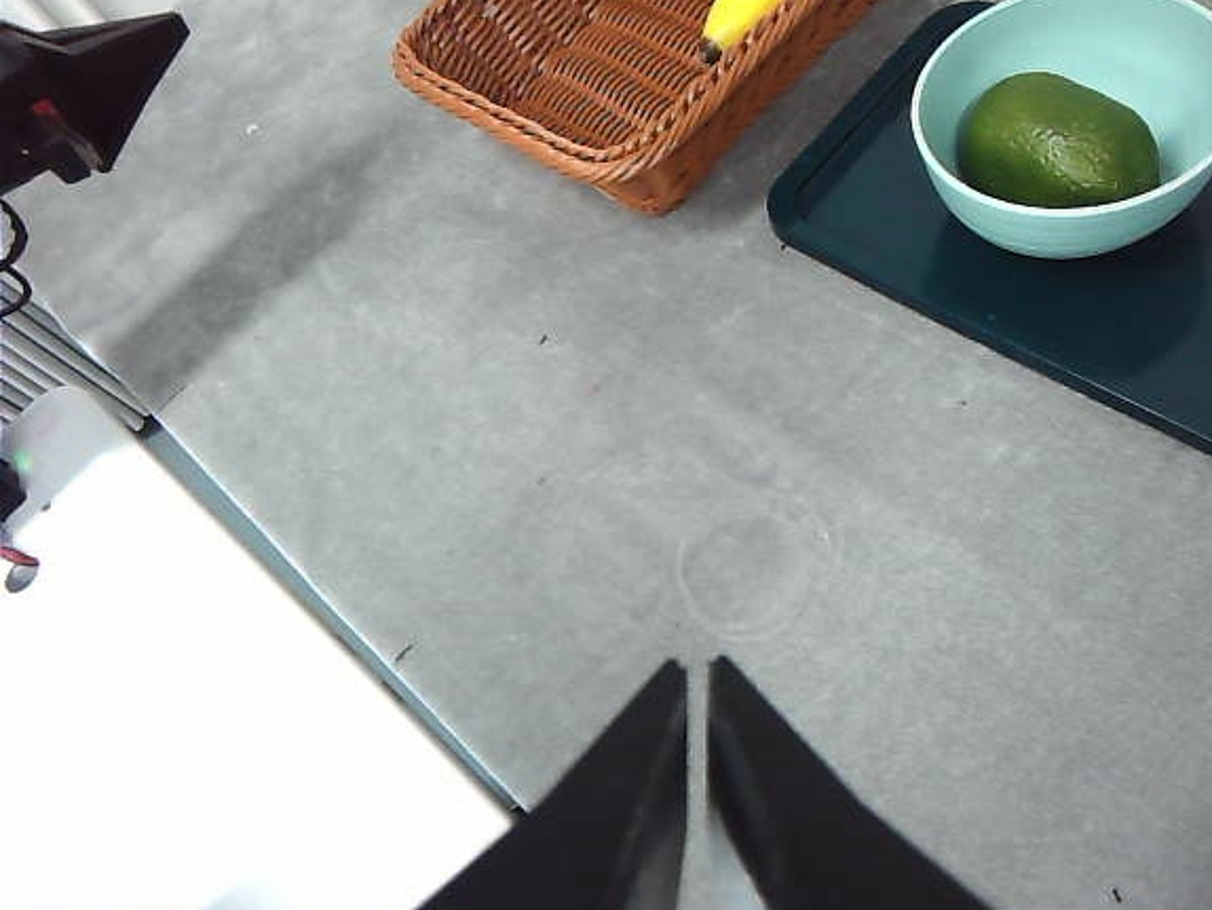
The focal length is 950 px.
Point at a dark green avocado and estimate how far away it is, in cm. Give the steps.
Pixel: (1056, 142)
Edge pixels: (957, 140), (1153, 140)
Size in pixels = 1153 - 957 = 196 px
Actual size ≈ 7.3 cm
Distance from the camera = focal length · actual size / size in pixels = 950 · 7.3 / 196 = 35.4 cm
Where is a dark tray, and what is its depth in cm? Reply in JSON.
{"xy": [1183, 362], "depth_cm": 36.1}
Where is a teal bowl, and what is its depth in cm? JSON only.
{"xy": [1194, 53], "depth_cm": 36.9}
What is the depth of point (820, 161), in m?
0.461
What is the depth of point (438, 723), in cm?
38.7
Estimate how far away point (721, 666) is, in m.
0.117
